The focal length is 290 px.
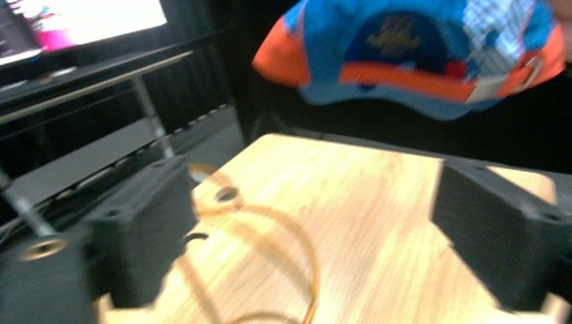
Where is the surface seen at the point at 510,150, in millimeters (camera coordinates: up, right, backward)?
(52, 984, -1272)

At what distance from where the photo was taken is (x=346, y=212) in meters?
0.49

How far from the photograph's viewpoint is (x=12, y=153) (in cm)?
146.8

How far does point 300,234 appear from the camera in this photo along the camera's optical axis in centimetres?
46.7

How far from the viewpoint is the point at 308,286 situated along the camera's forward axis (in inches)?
15.11

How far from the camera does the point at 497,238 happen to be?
0.07m

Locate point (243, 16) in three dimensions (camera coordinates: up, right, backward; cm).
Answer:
(69.7, -20.4, -139.8)

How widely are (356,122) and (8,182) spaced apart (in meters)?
1.72

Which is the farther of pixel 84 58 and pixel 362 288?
pixel 84 58

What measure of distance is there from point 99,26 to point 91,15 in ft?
0.20

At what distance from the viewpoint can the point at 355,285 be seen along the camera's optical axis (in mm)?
374

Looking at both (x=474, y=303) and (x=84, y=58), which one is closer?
(x=474, y=303)

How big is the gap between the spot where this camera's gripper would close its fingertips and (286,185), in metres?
0.47

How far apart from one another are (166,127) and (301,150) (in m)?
1.96

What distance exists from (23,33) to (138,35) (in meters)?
0.70

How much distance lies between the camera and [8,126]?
146.9 centimetres

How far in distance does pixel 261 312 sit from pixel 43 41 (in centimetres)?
181.6

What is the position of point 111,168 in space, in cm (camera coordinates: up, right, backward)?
(-4.1, -125.0, -208.2)

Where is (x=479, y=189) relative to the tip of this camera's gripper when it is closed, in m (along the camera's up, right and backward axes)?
(0.000, 0.042, 0.036)

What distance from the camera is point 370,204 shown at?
49.7cm

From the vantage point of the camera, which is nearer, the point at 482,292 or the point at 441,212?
the point at 441,212

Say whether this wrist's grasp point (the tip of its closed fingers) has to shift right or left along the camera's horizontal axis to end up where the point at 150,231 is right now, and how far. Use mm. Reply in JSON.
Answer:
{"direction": "left", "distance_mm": 44}

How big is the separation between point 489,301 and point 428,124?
1.27 metres

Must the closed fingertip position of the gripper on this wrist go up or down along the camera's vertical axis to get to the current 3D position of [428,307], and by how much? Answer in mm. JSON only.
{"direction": "down", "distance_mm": 159}

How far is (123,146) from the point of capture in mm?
1711

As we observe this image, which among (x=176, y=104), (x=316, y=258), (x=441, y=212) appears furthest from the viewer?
(x=176, y=104)

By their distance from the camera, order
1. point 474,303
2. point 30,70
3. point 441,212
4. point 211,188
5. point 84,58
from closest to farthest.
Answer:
point 441,212, point 474,303, point 211,188, point 30,70, point 84,58
